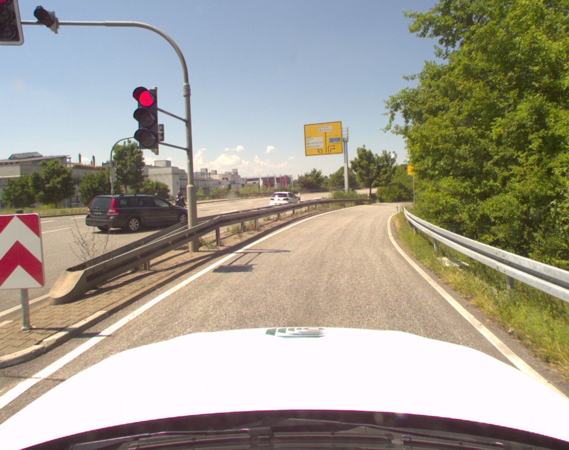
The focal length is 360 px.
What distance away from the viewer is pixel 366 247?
1018 centimetres

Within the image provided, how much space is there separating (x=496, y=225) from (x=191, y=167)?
702 centimetres

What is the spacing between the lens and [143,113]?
6675mm

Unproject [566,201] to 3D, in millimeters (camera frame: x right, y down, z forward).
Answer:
(4403, -362, 5534)

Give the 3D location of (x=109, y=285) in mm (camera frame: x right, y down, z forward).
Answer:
(-2767, 922, 5838)

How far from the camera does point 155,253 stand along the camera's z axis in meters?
6.84

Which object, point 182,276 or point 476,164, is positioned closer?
point 182,276

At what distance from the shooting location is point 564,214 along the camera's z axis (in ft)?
19.9

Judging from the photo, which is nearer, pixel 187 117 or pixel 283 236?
pixel 187 117

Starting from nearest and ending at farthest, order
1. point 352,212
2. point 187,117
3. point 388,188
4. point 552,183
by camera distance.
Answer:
point 552,183, point 187,117, point 352,212, point 388,188

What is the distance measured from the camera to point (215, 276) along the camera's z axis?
21.7 ft

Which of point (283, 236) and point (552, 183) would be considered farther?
point (283, 236)

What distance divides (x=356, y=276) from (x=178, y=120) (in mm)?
5212

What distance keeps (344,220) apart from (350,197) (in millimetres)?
18402

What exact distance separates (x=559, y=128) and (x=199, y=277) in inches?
265

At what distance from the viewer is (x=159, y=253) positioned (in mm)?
6934

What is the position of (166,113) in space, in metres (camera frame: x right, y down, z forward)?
(-2.52, -2.35, 7.53)

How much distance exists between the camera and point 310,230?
1451 centimetres

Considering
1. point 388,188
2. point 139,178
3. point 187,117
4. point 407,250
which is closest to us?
point 187,117

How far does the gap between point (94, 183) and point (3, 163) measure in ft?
130

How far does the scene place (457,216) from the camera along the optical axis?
10.6 metres

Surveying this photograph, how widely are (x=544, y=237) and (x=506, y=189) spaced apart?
1646 mm

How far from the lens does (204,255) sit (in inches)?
330
